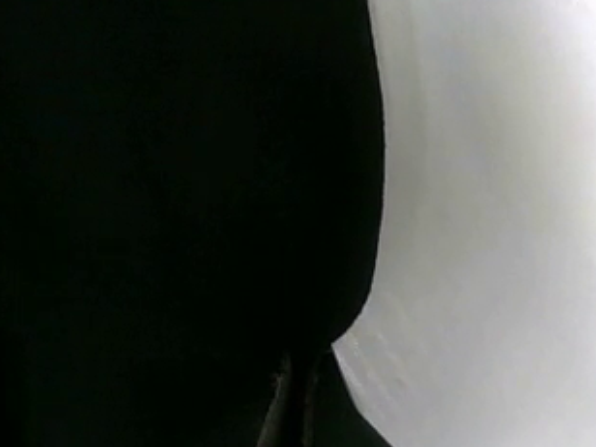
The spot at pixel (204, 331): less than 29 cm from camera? Yes.
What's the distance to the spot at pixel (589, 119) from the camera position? 13.5 cm.
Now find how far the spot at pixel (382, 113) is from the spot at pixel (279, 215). 2.5 cm.
